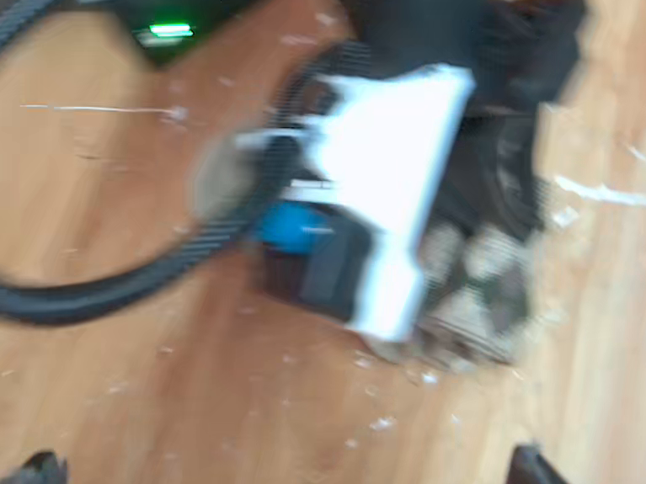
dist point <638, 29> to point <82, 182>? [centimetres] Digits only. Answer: 36.9
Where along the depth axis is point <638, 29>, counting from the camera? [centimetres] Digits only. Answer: 30.3
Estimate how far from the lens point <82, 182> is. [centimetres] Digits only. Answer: 40.9
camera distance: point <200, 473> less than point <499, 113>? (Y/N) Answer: N.
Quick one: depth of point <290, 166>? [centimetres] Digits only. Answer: 17.7
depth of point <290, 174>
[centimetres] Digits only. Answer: 17.7
